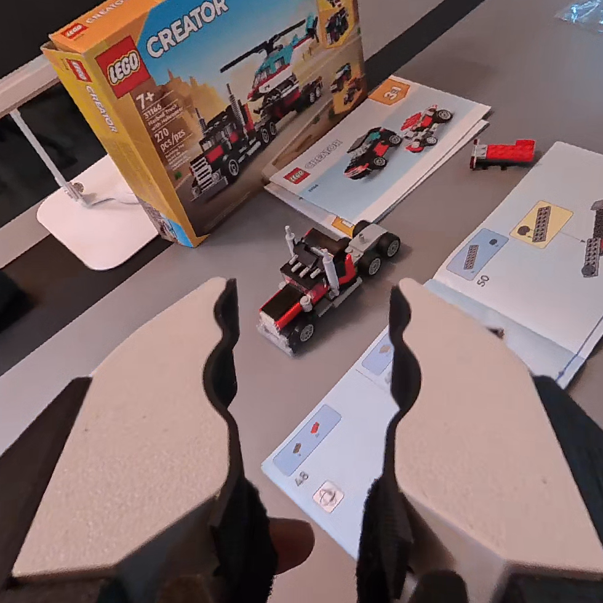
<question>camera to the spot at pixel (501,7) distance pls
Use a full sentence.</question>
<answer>The camera sees the spot at pixel (501,7) at a depth of 61.1 cm.</answer>
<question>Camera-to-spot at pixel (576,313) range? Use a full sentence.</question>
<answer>The range from the camera to the spot at pixel (576,313) is 35.1 cm.</answer>
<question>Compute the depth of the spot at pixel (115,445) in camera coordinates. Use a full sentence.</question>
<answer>Along the camera's viewing axis, the spot at pixel (115,445) is 7.9 cm out.</answer>
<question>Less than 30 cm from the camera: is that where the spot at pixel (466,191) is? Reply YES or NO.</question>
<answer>NO.</answer>
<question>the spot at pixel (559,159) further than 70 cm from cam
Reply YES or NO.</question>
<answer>NO.</answer>
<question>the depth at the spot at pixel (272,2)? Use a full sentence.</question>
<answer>From where the picture was taken, the spot at pixel (272,2) is about 41.3 cm away.</answer>
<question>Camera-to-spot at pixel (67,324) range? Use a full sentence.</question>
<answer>As far as I can tell, the spot at pixel (67,324) is 46.0 cm from the camera.</answer>
